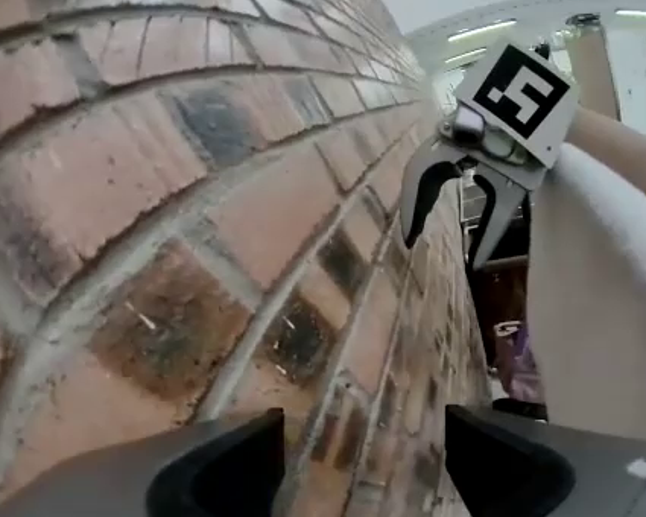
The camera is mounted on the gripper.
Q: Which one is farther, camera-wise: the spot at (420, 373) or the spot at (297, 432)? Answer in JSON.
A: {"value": "spot at (420, 373)"}
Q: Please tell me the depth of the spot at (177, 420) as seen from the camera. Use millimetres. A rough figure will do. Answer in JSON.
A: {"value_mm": 70}
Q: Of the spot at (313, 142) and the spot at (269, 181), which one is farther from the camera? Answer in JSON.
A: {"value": "spot at (313, 142)"}
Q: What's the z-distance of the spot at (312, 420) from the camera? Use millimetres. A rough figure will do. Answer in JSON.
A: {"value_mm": 113}
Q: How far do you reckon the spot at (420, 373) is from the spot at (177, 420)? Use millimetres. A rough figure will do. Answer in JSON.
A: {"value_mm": 257}
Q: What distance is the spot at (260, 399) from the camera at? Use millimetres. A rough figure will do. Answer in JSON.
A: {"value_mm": 98}
